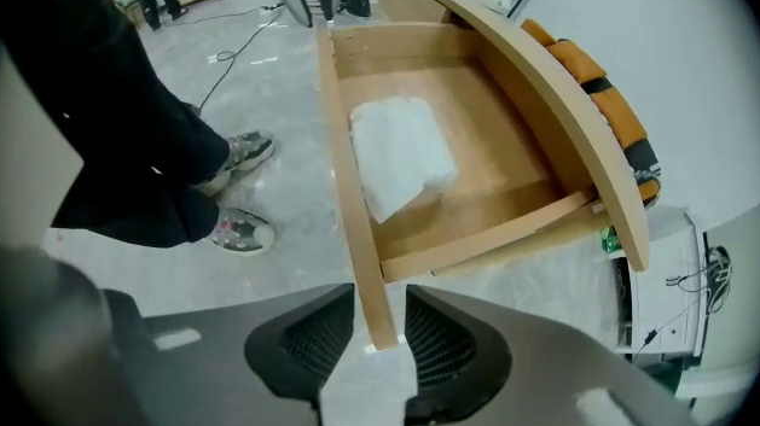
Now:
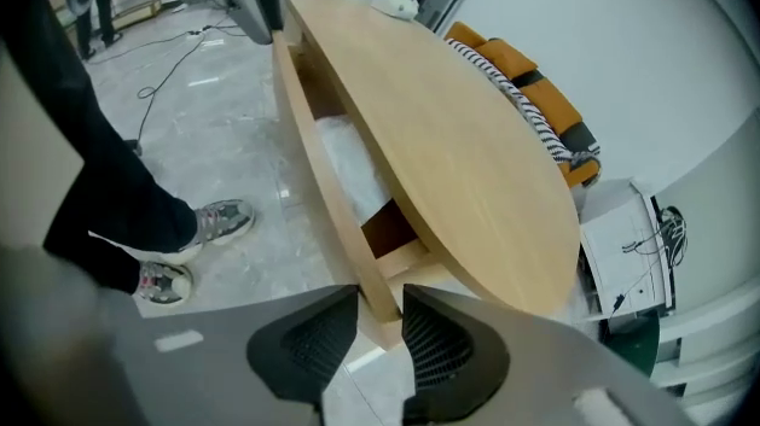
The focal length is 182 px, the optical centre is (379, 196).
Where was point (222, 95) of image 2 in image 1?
[309, 65]
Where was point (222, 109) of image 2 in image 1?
[310, 77]
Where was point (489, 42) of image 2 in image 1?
[559, 43]
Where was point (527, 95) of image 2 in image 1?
[596, 103]
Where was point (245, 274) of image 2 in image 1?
[333, 233]
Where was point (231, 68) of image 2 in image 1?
[314, 42]
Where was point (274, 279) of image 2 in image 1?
hidden
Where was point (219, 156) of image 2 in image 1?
[310, 119]
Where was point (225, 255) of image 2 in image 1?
[313, 211]
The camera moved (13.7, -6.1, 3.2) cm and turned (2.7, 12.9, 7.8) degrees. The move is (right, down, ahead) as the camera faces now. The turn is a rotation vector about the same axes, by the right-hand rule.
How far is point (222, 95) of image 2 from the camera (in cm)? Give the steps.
Match in image 1: (309, 65)
Lens distortion: too large to triangulate
Estimated depth ≈ 57.0 cm
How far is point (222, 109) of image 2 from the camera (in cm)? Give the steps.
Match in image 1: (310, 77)
Lens distortion: too large to triangulate
Estimated depth ≈ 54.7 cm
